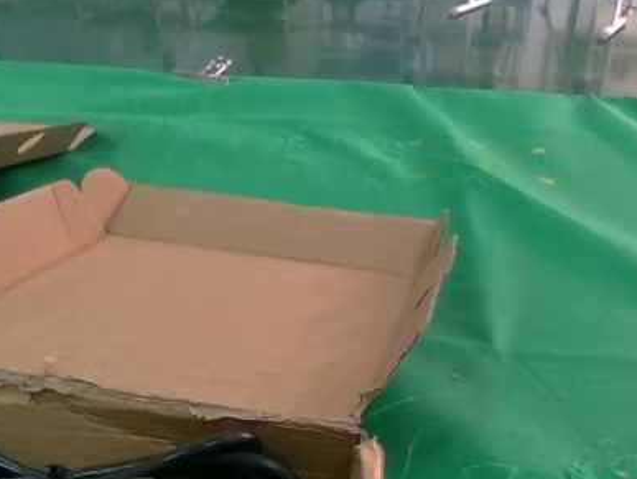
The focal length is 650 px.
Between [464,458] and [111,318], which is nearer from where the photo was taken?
[464,458]

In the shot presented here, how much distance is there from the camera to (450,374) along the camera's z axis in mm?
340

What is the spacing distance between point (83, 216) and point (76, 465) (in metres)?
0.20

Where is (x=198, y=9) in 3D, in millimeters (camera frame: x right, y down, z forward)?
(-647, -1249, 3524)

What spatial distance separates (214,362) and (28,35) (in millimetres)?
3364

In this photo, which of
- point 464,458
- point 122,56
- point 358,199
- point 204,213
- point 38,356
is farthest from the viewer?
point 122,56

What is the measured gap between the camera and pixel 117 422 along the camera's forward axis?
0.944 feet

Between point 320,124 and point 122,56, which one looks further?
point 122,56

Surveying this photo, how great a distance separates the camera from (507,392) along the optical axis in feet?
1.07

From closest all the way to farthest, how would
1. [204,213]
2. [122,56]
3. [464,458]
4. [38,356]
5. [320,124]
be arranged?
1. [464,458]
2. [38,356]
3. [204,213]
4. [320,124]
5. [122,56]

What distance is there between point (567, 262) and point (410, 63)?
250.6 centimetres

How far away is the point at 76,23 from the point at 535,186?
3354 mm

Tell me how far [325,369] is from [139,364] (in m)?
0.09

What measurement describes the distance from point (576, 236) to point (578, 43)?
9.461ft

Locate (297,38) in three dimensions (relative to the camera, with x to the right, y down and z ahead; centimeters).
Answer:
(-10.0, -96.4, 309.9)

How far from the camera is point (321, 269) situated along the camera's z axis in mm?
419

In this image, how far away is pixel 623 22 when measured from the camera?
3046 mm

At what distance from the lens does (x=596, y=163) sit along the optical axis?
0.54 meters

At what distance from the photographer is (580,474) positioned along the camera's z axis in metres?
0.28

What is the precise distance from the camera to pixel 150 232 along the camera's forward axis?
462mm

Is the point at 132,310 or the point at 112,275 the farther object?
the point at 112,275

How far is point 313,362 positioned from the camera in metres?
0.32

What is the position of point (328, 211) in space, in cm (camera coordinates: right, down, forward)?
(0.7, -1.9, 44.4)
